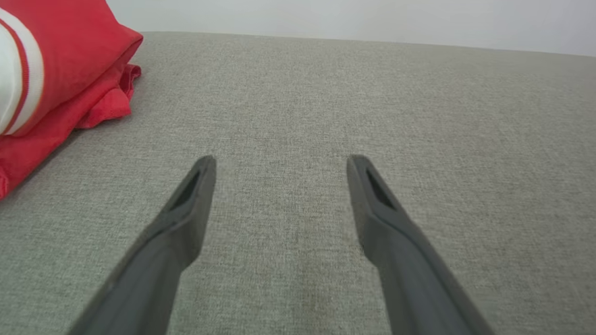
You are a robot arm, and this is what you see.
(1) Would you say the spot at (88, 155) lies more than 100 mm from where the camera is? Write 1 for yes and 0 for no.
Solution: 1
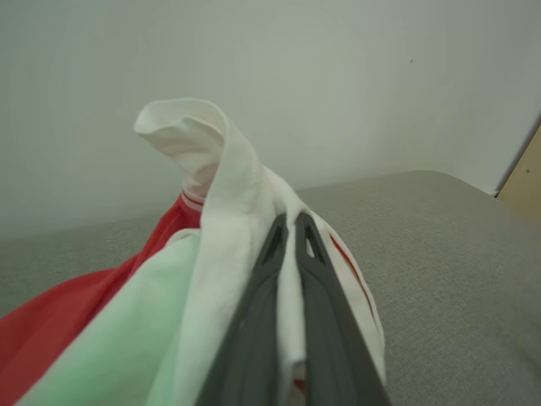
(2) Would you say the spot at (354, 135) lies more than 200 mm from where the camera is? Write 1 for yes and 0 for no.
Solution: 1
